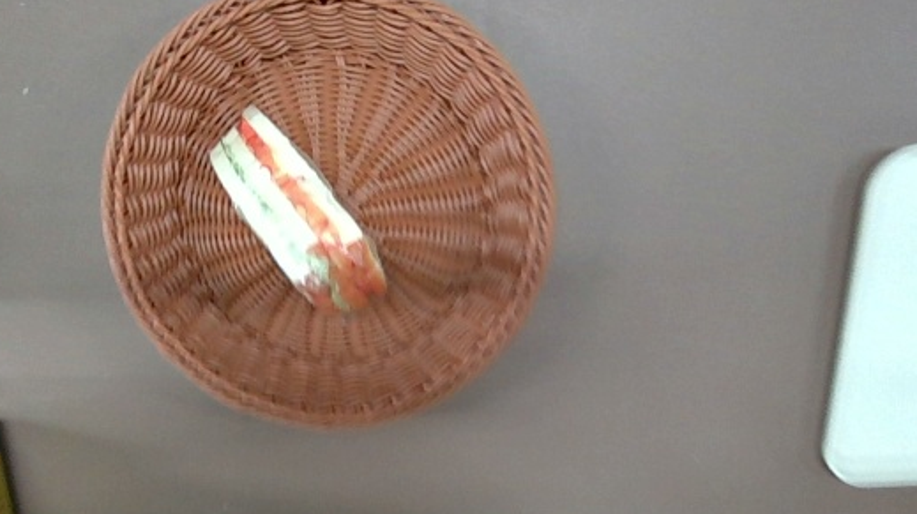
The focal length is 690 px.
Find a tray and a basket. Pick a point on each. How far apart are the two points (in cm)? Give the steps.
Tray: pixel (909, 320), depth ≈ 52.0 cm
Basket: pixel (433, 230), depth ≈ 49.0 cm
Offset across the image ≈ 37.0 cm
Depth offset = 52.0 - 49.0 = 3.0 cm
Distance = sqrt(offset across the image^2 + depth offset^2) = sqrt(37.0^2 + 3.0^2) = 37.1 cm
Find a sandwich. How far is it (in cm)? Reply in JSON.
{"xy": [297, 207], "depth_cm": 39.8}
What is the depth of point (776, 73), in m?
0.470
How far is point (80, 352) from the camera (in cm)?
52.9
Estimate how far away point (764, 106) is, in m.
0.476
